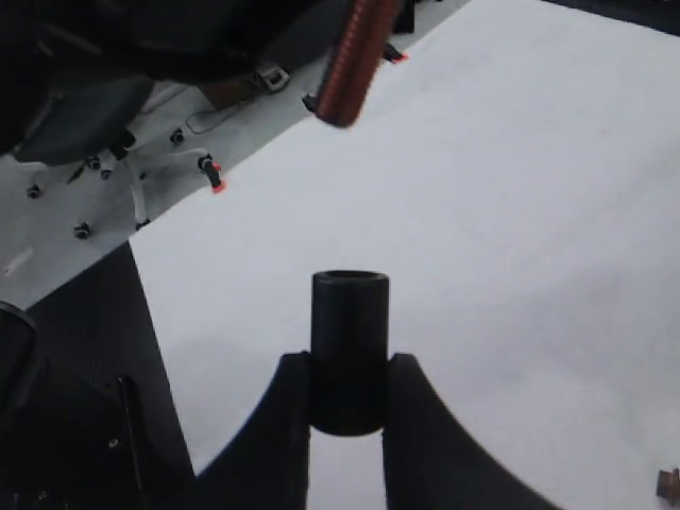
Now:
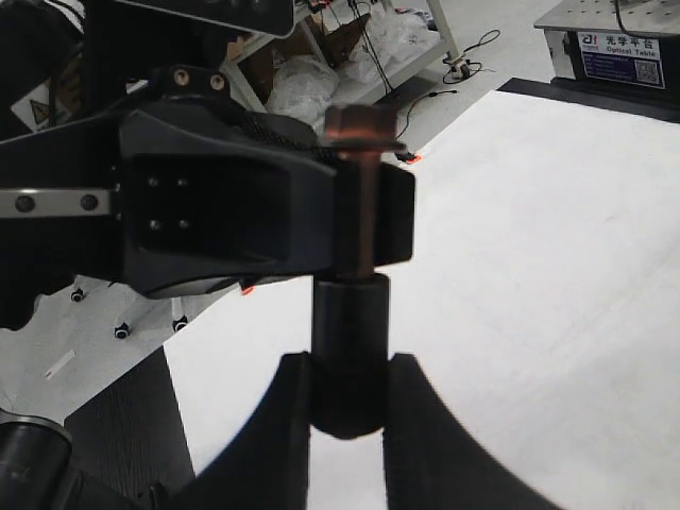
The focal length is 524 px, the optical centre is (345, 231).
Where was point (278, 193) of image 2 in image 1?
moved
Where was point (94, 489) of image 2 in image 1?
[58, 377]
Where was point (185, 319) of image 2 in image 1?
[148, 221]
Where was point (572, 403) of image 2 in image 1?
[555, 311]
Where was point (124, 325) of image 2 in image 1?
[85, 225]
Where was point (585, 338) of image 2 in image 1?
[574, 250]
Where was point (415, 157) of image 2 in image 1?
[403, 57]
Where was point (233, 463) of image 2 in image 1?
on the gripper
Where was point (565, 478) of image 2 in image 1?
[544, 382]
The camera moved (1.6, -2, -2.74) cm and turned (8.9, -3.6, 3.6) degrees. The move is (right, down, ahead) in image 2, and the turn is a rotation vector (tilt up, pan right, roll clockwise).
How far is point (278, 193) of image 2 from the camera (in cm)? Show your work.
Match in image 1: it moved, so can't triangulate
Depth by eye: about 11.7 cm
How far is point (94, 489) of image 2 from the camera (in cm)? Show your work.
Match in image 1: (58, 377)
Lens distortion: small
With the camera's turn undone = (58, 377) rotated by (-8.9, 3.6, -3.6) degrees = (96, 481)
Shift in y = 481 - 489 = -8 px, too small to triangulate
Depth by eye: about 46.3 cm
